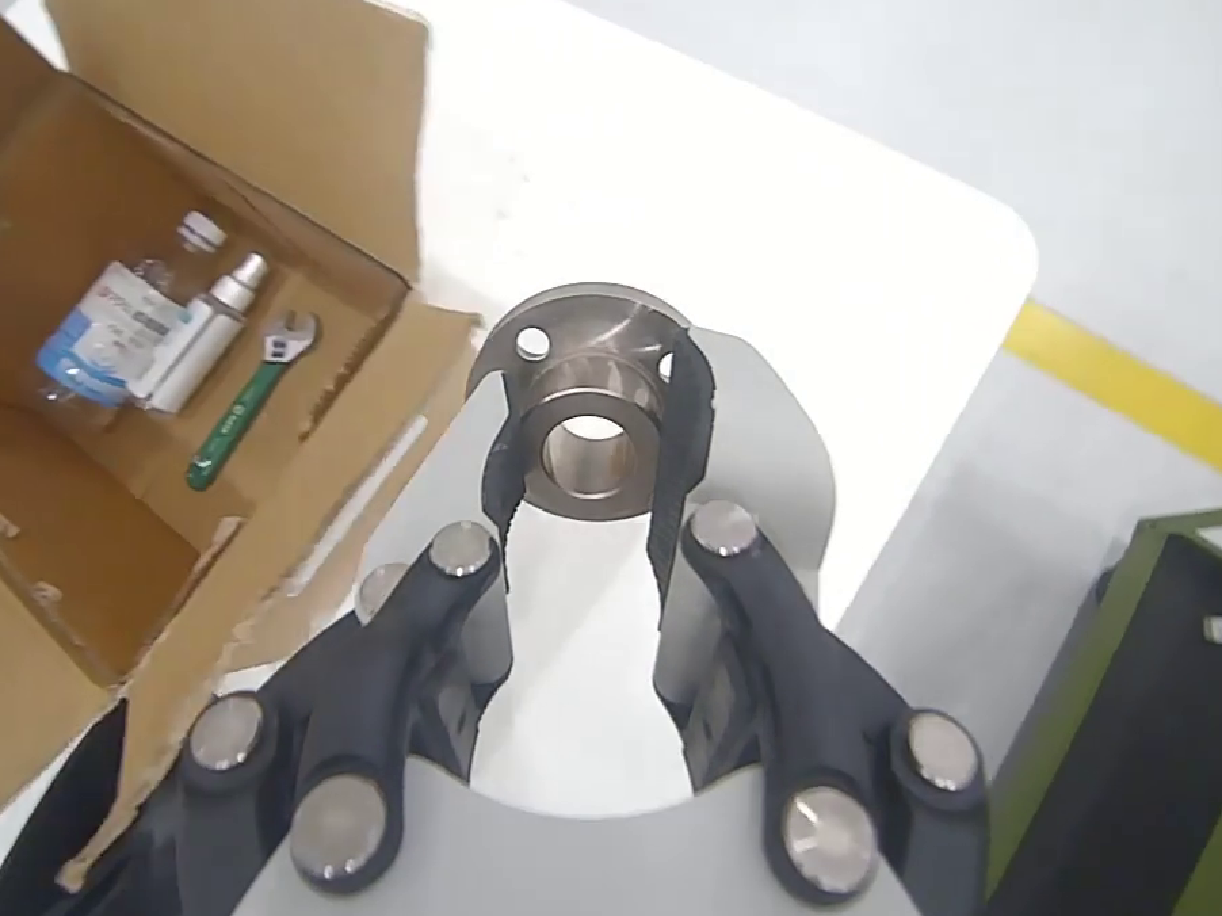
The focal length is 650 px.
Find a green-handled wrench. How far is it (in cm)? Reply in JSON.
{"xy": [289, 335], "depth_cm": 48.8}
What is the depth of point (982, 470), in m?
0.965
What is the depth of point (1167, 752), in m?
0.744
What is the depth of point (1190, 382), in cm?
97.3
